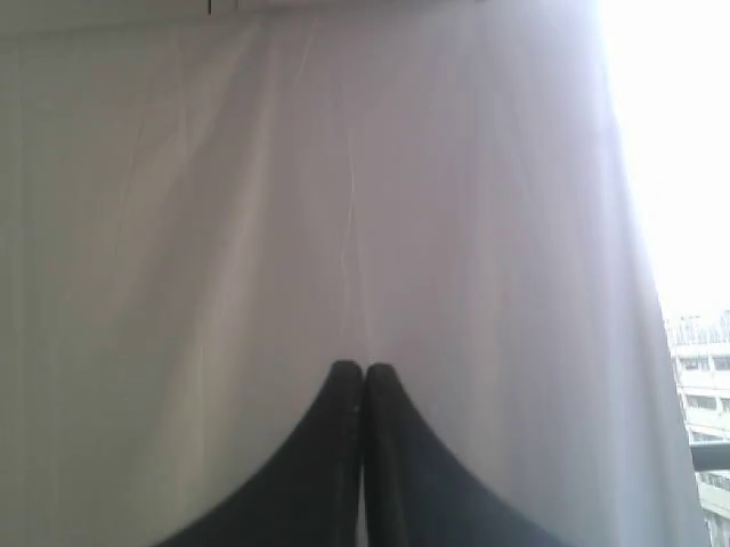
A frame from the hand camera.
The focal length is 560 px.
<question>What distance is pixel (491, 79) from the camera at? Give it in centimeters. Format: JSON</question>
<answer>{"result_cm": 50.6}</answer>
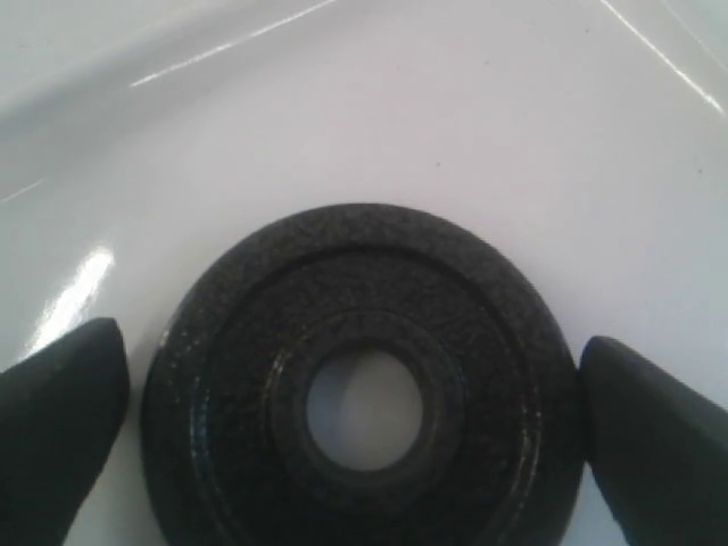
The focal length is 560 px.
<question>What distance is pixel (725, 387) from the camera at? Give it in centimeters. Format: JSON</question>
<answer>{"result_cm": 13.2}</answer>
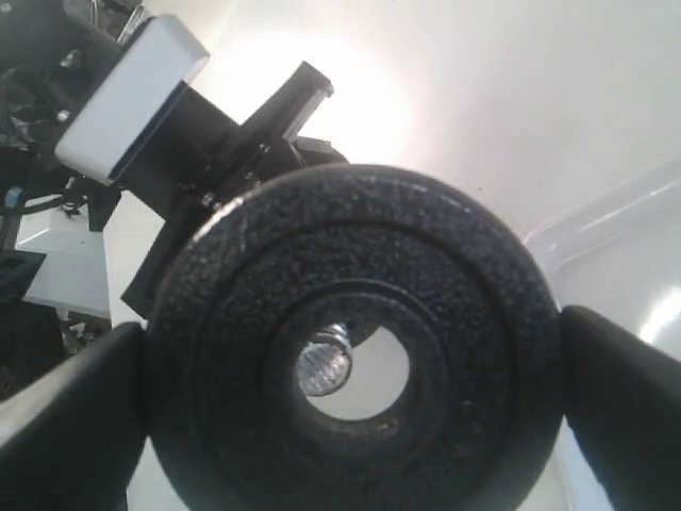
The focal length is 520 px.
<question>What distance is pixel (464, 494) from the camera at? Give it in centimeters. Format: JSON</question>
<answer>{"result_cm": 9.8}</answer>
